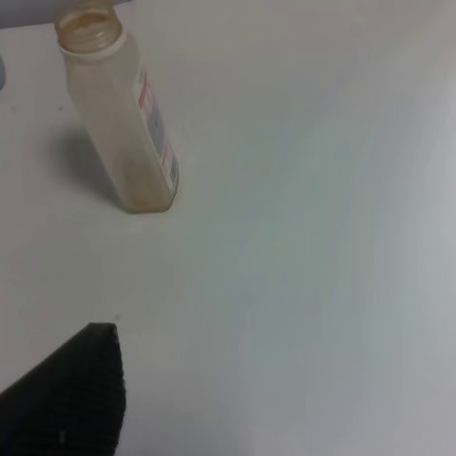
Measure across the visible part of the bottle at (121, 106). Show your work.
Real size ~ 4.6 cm
Endpoints: (82, 121), (153, 95)
Size in the image = sqrt((153 - 82)**2 + (121 - 95)**2) = 76 px
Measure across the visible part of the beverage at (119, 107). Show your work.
Real size ~ 4.7 cm
Endpoints: (81, 121), (153, 95)
Size in the image = sqrt((153 - 81)**2 + (121 - 95)**2) = 77 px
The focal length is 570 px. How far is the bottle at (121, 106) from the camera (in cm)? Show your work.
Distance from the camera = focal length * real size / size in the image = 570 * 4.6 / 76 = 34.5 cm
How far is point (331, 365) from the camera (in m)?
0.335
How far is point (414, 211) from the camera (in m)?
0.401
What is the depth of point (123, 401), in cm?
12.0
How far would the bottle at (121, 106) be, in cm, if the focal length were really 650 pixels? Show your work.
Distance from the camera = focal length * real size / size in the image = 650 * 4.6 / 76 = 39.3 cm
